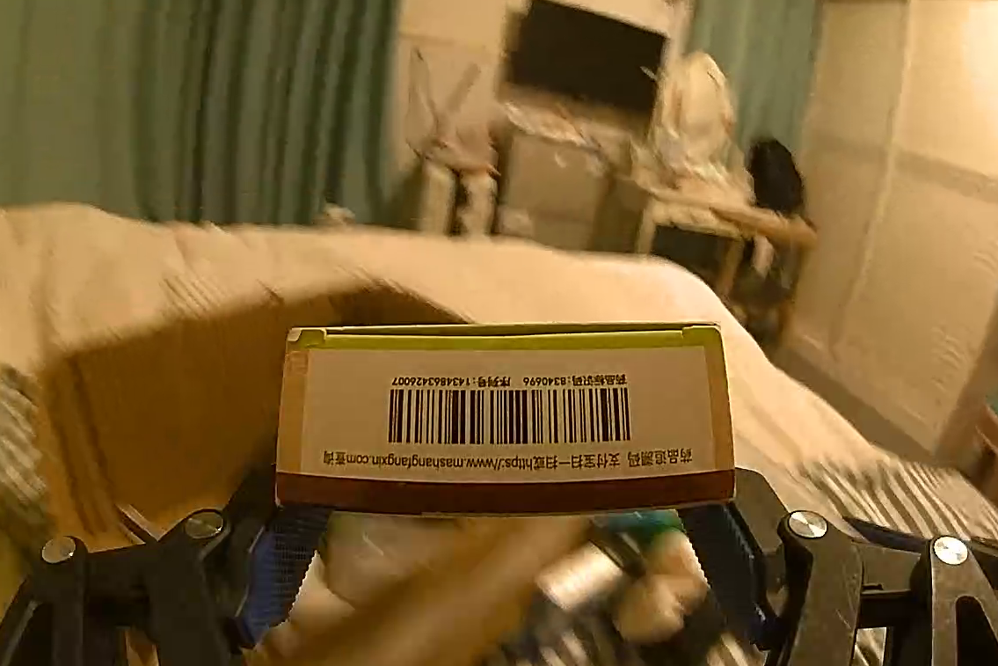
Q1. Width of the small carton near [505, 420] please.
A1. I'd say 32mm.

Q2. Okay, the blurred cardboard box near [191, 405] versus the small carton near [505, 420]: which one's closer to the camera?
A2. The small carton, by the look of it.

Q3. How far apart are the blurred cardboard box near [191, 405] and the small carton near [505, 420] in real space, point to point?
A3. Around 299mm, point to point.

